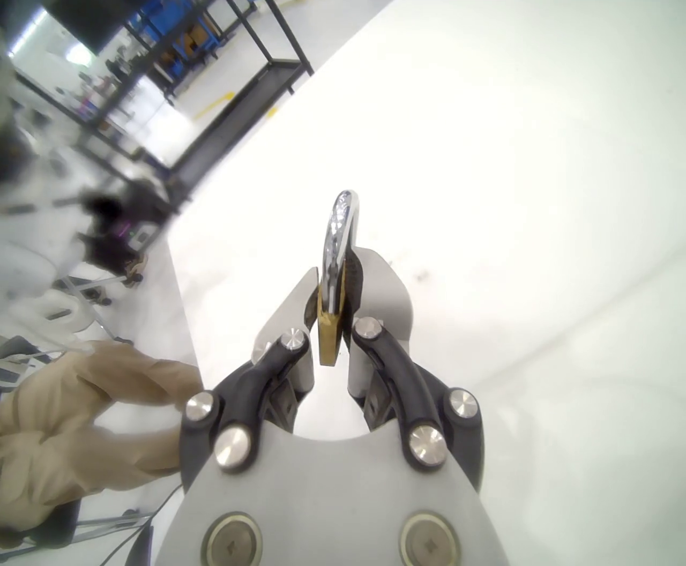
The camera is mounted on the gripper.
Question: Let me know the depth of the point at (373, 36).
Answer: 37.7 cm

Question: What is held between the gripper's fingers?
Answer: It is a brass padlock with a shiny metal shackle.

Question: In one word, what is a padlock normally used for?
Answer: Securing

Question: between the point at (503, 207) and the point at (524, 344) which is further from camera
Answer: the point at (503, 207)

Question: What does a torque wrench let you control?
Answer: How tightly a fastener is turned

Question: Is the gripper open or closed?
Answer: Partly closed, holding an object

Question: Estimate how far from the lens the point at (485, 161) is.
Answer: 19.7 cm

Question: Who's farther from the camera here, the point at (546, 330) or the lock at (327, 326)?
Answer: the point at (546, 330)

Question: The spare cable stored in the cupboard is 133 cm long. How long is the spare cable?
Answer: The spare cable is 133 cm long.

